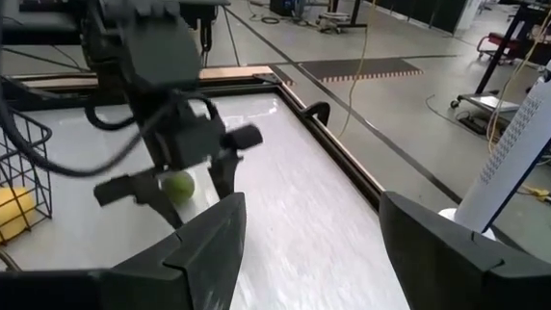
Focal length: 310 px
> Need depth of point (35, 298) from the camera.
Approximately 3.7 cm.
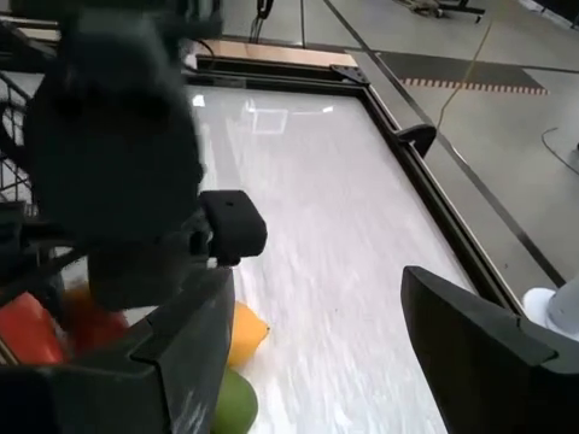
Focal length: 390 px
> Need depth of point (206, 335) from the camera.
Approximately 8.1 cm.
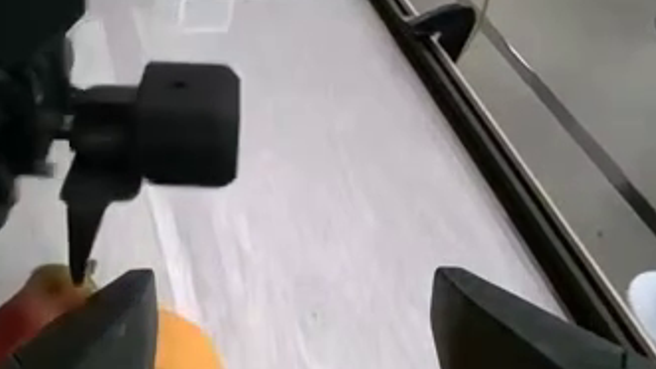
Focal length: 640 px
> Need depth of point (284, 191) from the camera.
Approximately 43.7 cm.
